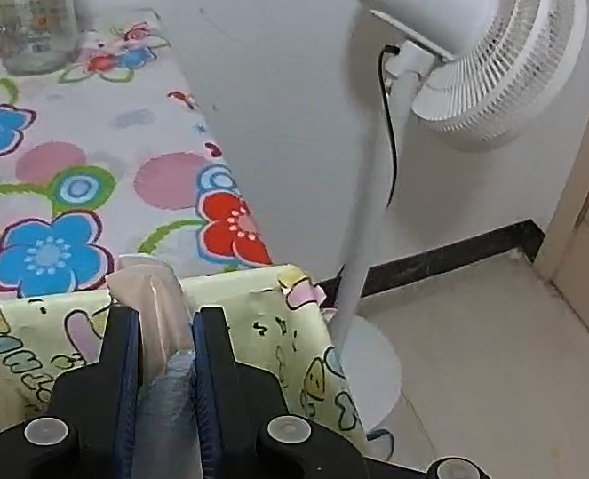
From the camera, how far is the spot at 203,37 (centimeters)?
66.7
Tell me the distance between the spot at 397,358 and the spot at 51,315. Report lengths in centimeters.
98.2
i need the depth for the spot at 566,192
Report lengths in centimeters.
116.1
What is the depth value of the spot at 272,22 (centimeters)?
69.1
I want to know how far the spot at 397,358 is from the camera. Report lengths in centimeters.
107.6
